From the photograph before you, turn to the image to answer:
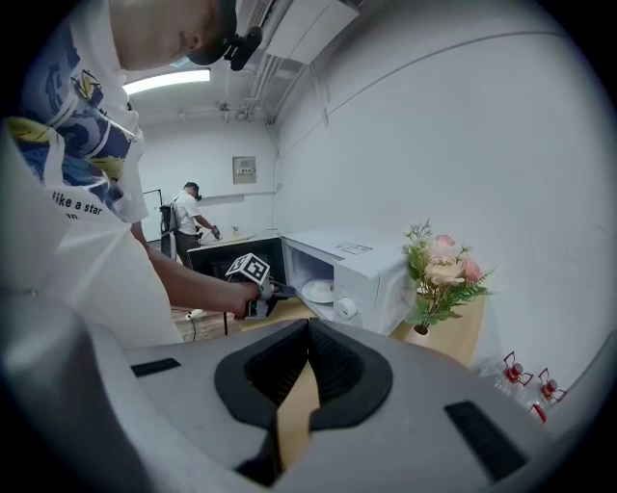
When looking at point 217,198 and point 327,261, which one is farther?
point 217,198

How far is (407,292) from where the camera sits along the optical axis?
12.29 inches

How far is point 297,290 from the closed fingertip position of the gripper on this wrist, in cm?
47.2

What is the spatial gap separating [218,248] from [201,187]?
8.264ft

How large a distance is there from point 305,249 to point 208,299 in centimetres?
27.9

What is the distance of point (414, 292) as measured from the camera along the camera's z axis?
1.146 feet

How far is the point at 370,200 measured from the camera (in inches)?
42.35

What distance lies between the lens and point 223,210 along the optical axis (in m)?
2.428

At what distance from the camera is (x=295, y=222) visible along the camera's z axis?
2.315 metres

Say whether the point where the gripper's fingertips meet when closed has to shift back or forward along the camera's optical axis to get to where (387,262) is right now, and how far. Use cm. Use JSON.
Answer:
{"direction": "forward", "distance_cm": 14.4}

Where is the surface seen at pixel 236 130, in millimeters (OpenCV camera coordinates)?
(-1361, -2191, 2155)

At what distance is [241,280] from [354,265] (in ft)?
0.856

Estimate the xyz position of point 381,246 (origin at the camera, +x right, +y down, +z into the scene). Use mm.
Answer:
(180, 2, 340)

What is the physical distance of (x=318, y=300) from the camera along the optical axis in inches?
17.70

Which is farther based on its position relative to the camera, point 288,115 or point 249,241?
point 288,115

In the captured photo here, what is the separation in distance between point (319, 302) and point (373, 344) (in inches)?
16.31

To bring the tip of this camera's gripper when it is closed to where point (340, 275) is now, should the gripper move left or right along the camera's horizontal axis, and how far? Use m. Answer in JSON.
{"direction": "right", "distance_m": 0.068}

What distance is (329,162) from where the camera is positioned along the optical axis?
4.598ft

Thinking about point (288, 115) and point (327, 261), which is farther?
point (288, 115)

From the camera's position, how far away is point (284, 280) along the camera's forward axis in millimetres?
604

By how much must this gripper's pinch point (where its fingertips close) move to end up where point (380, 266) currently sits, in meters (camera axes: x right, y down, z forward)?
(0.132, -0.018, 0.132)

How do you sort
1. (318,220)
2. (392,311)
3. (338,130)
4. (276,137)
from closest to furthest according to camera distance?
(392,311), (338,130), (318,220), (276,137)

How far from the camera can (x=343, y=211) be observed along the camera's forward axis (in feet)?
4.467

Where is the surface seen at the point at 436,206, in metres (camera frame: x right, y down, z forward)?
(0.736, -0.230, 0.668)

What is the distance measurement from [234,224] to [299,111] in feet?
7.284

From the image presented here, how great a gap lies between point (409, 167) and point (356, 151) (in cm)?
50.7

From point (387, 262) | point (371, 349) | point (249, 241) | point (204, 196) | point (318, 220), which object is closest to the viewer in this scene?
point (371, 349)
